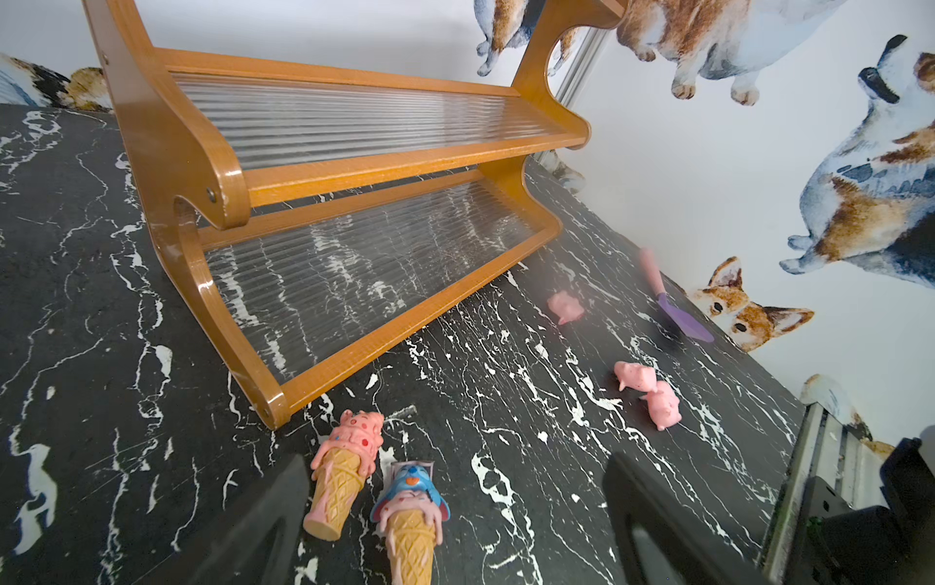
Please report the left/right offset of the pink pig at column 638, row 376 from the gripper. Report lengths in m. No need to be exact.
Answer: Right: 0.21 m
Would the pink pig at column 638, row 376 remain out ahead of the end effector after it moves 0.1 m forward? Yes or no?
Answer: Yes
